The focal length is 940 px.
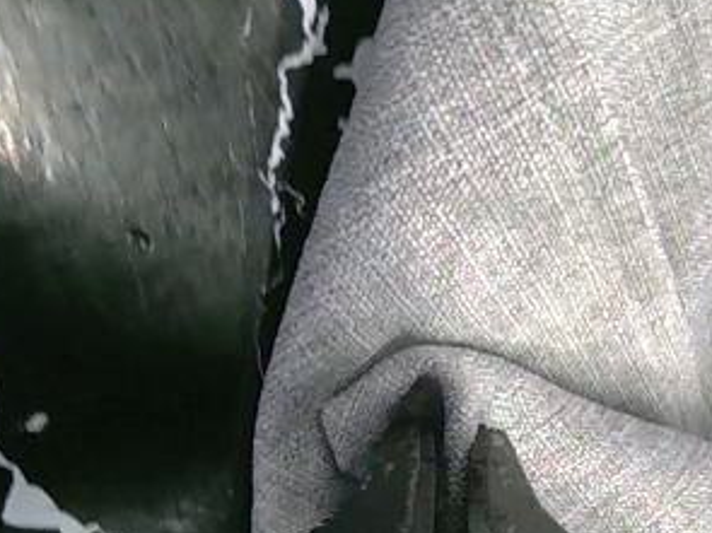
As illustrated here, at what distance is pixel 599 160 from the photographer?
0.151 meters

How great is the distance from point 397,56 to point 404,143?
12mm

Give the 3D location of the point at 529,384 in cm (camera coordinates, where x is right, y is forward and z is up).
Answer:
(2.8, 14.9, -1.9)

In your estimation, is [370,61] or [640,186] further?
[640,186]

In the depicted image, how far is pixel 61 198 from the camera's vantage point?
0.116 m

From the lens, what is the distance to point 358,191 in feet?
0.433

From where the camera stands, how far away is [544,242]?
150 millimetres

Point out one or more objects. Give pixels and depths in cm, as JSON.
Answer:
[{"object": "napkin", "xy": [710, 172], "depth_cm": 17.7}]

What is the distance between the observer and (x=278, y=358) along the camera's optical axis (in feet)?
0.445

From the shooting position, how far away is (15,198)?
11.3 cm

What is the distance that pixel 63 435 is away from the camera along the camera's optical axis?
0.123 m

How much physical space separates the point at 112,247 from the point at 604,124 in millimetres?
78

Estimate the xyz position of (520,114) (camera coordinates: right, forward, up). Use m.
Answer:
(0.024, 0.139, 0.022)

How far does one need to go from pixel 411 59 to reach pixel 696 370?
0.100 m

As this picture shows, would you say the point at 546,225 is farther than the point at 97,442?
Yes

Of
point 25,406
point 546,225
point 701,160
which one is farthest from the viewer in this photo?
point 701,160

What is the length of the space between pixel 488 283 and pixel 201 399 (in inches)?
1.84

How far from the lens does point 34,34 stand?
0.110 metres
